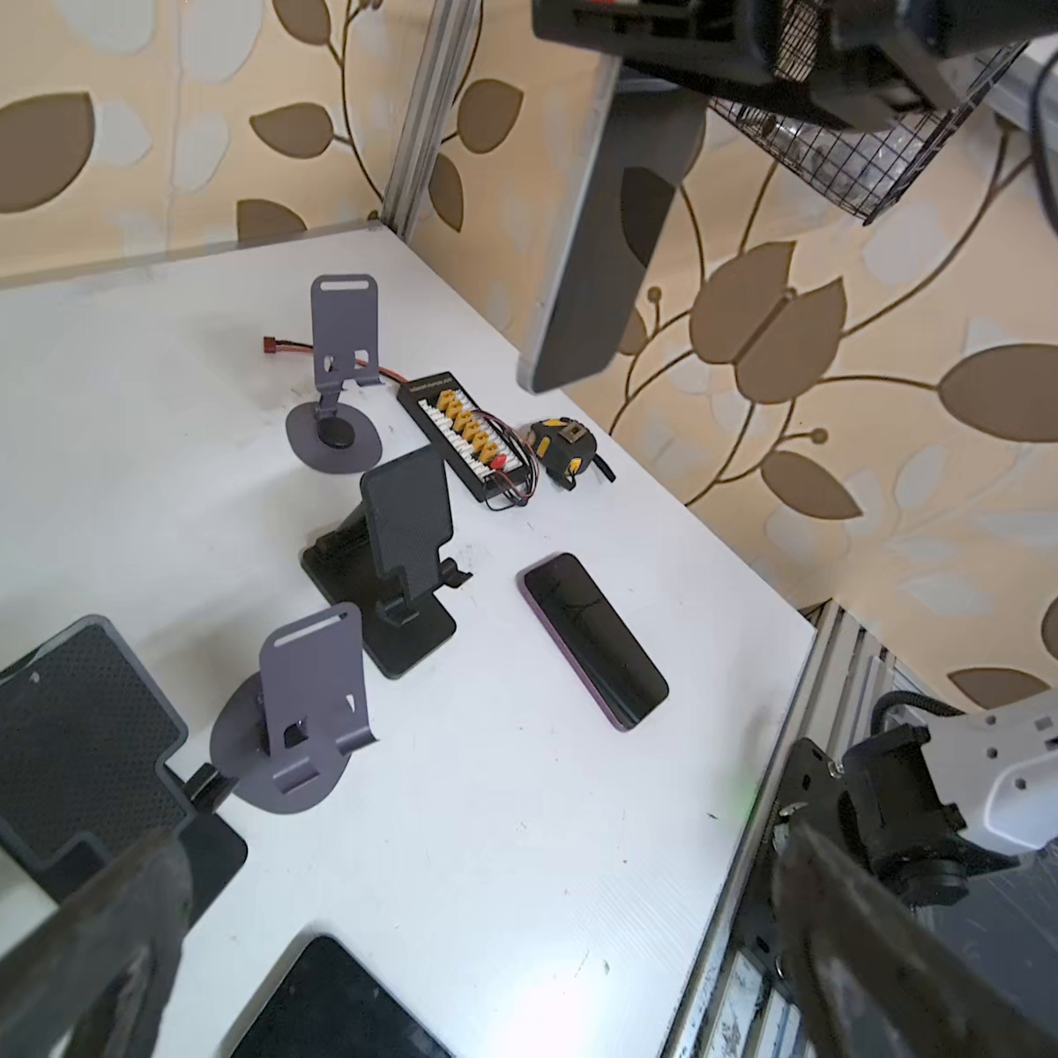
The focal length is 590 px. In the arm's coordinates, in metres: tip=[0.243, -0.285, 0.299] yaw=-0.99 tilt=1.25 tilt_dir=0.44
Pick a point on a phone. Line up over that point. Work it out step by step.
Phone: pixel (611, 230)
Where the gripper would land: (257, 1040)
Error right in the image: about 0.037 m
Error up in the image: about 0.189 m
Image right, in the arm's axes = (cos(yaw), sin(yaw)) = (cos(-0.99), sin(-0.99)) = (0.549, -0.836)
Image up, in the arm's axes = (-sin(yaw), cos(yaw)) = (0.836, 0.549)
Move = error right * image right + error up * image up = 0.037 * (0.549, -0.836) + 0.189 * (0.836, 0.549) = (0.178, 0.073) m
Target = tip + move = (0.243, -0.285) + (0.178, 0.073) = (0.421, -0.212) m
Distance to move = sqrt(0.178^2 + 0.073^2) = 0.192 m
Lined up before moving (within 0.02 m)? 0.192 >= 0.02, so no
